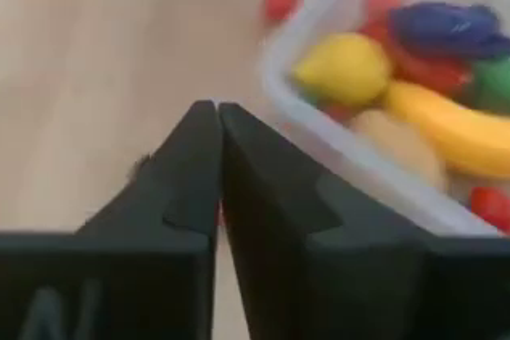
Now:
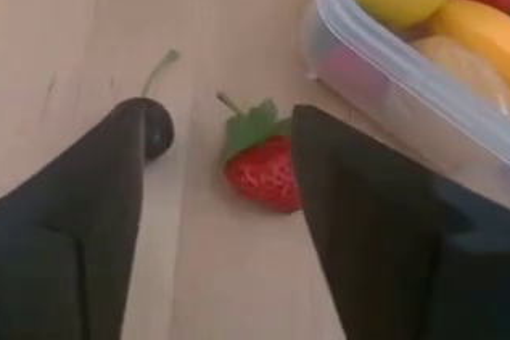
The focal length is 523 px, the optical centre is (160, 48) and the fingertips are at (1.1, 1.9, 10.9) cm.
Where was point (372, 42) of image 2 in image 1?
[296, 119]
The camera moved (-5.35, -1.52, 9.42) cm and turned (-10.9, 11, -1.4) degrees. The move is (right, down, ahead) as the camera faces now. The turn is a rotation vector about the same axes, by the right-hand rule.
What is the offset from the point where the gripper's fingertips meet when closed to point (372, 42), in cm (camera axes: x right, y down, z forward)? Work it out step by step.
Match in image 1: (296, 119)
Lens distortion: small
Corrected for the turn = (296, 119) rotated by (10.9, -11, 1.4) degrees = (191, 20)
Shift in x = 191 − 372 = -181 px
Pixels from centre = 191 − 160 = 31 px
Depth = (focal length × move right − pixels from centre × move ahead) ÷ shift = (523 × (-5.35) − 31 × 9.42) ÷ (-181) = (-2798.05 − 292.02) ÷ (-181) = -3090.07 ÷ (-181) = 17.1 cm
Right of the camera = (x − centre x) × depth ÷ focal length = (372 − 160) × 17.1 ÷ 523 = 6.9 cm
Down from the camera = (y − centre y) × depth ÷ focal length = (42 − 48) × 17.1 ÷ 523 = -0.2 cm
From the fingertips = (right, down, depth) − fingertips = (6.9, -0.2, 17.1) − (1.1, 1.9, 10.9) = (5.8, -2.1, 6.2) cm
Would the fingertips close on that exact spot? no
